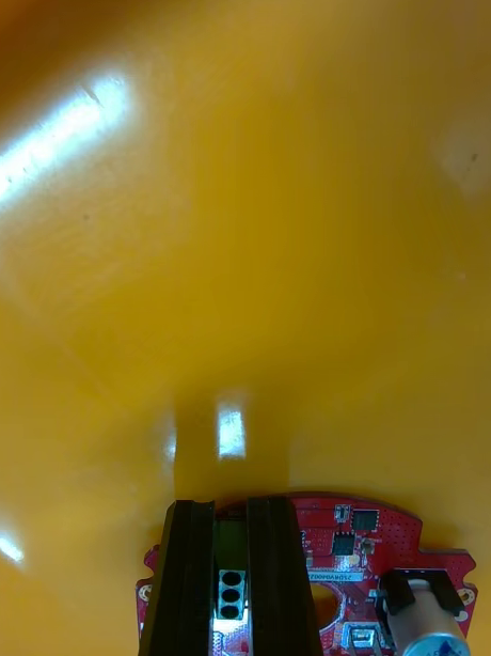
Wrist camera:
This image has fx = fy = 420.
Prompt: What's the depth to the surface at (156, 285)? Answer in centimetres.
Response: 8

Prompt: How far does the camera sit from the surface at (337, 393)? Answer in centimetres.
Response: 9

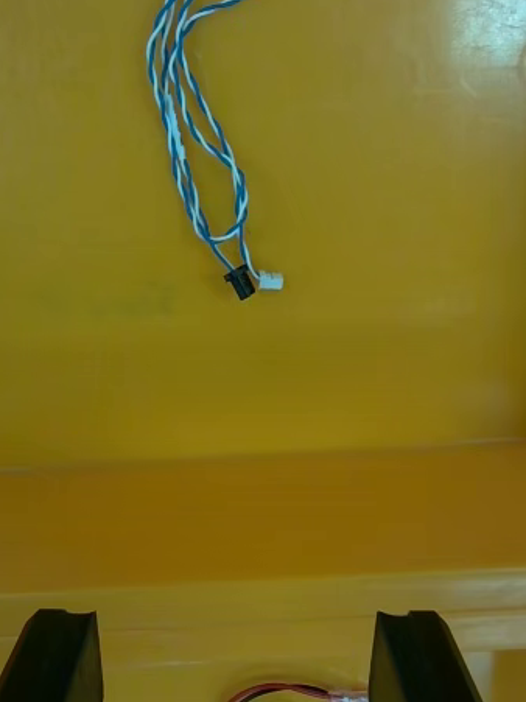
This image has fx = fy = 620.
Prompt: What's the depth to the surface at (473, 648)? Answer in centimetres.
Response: 21

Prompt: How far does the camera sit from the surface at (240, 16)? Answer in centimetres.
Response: 19

